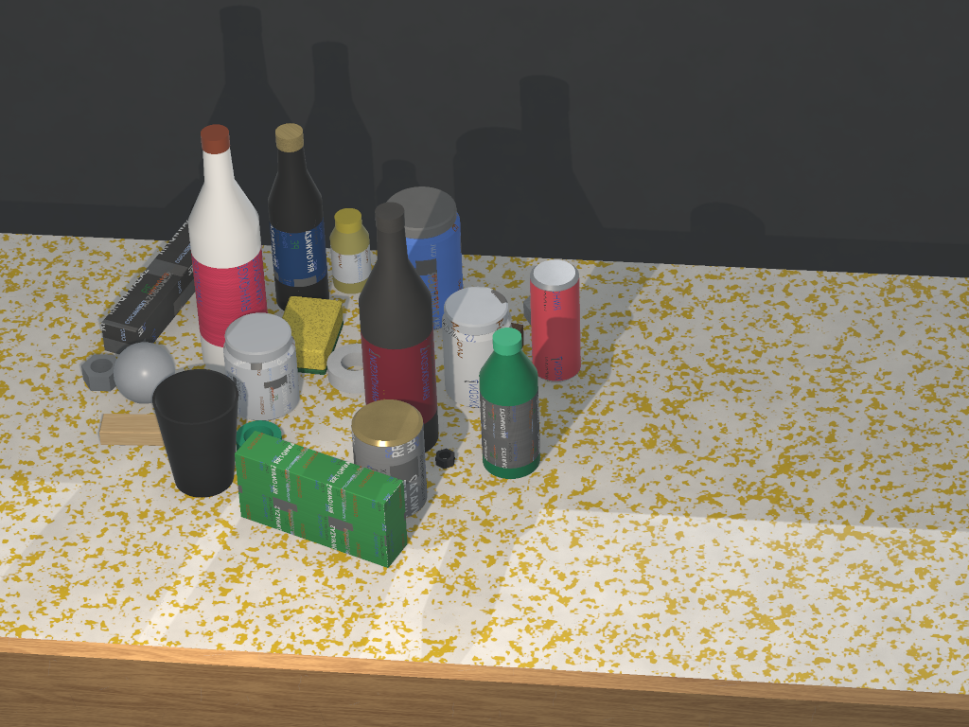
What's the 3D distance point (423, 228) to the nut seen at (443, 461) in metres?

0.27

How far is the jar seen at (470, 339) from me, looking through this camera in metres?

3.67

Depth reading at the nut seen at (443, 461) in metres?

3.65

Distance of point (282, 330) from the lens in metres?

3.69

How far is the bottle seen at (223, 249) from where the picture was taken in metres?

3.68

